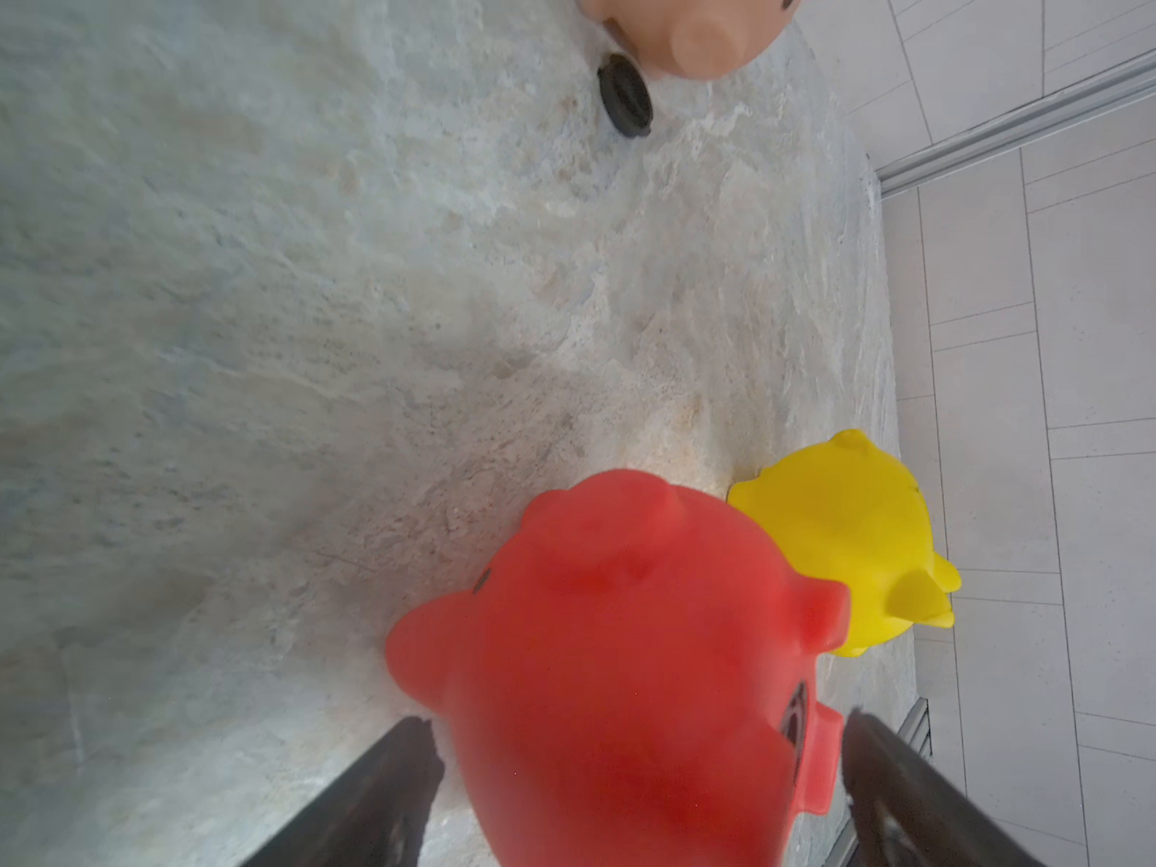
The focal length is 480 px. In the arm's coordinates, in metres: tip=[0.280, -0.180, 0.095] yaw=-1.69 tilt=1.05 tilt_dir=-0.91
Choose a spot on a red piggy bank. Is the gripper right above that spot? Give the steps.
Red piggy bank: pixel (613, 671)
Where the gripper would land: (642, 731)
Gap right in the image ≈ -0.004 m
Gap up in the image ≈ 0.011 m
Image right, in the arm's axes = (cos(yaw), sin(yaw)) = (cos(-1.69), sin(-1.69)) = (-0.119, -0.993)
Image up, in the arm's axes = (-sin(yaw), cos(yaw)) = (0.993, -0.119)
Move = gap right · image right + gap up · image up = -0.004 · (-0.119, -0.993) + 0.011 · (0.993, -0.119) = (0.011, 0.003) m
Target = tip + move = (0.280, -0.180) + (0.011, 0.003) = (0.291, -0.177) m
Length of the move = √(0.011² + 0.003²) = 0.011 m
Lined up (within 0.02 m)? 0.011 < 0.02, so yes
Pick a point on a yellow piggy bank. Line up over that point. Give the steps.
Yellow piggy bank: pixel (834, 501)
Where the gripper would land: (642, 731)
Gap right in the image ≈ 0.193 m
Gap up in the image ≈ 0.058 m
Image right, in the arm's axes = (cos(yaw), sin(yaw)) = (cos(-1.69), sin(-1.69)) = (-0.119, -0.993)
Image up, in the arm's axes = (-sin(yaw), cos(yaw)) = (0.993, -0.119)
Move = gap right · image right + gap up · image up = 0.193 · (-0.119, -0.993) + 0.058 · (0.993, -0.119) = (0.035, -0.199) m
Target = tip + move = (0.280, -0.180) + (0.035, -0.199) = (0.315, -0.379) m
Length of the move = √(0.035² + (-0.199)²) = 0.202 m
Lined up already (within 0.02 m)? 0.202 ≥ 0.02, so no
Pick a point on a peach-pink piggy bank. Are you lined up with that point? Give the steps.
Peach-pink piggy bank: pixel (685, 37)
Where the gripper would land: (642, 731)
Gap right in the image ≈ 0.066 m
Gap up in the image ≈ 0.237 m
Image right, in the arm's axes = (cos(yaw), sin(yaw)) = (cos(-1.69), sin(-1.69)) = (-0.119, -0.993)
Image up, in the arm's axes = (-sin(yaw), cos(yaw)) = (0.993, -0.119)
Move = gap right · image right + gap up · image up = 0.066 · (-0.119, -0.993) + 0.237 · (0.993, -0.119) = (0.227, -0.094) m
Target = tip + move = (0.280, -0.180) + (0.227, -0.094) = (0.507, -0.274) m
Length of the move = √(0.227² + (-0.094)²) = 0.246 m
Lined up (within 0.02 m)? 0.246 ≥ 0.02, so no
